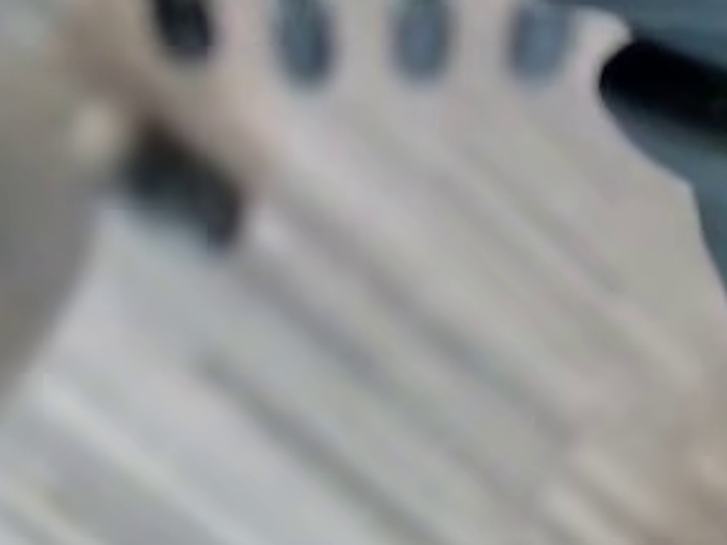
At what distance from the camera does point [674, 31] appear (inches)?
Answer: About 3 inches.
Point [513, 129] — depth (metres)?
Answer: About 0.61 metres.
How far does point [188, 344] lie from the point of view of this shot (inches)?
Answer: About 24 inches.
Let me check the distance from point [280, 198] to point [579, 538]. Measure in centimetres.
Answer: About 40 centimetres.
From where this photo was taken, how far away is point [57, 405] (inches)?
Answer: About 24 inches.
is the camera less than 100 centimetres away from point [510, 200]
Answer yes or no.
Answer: Yes.
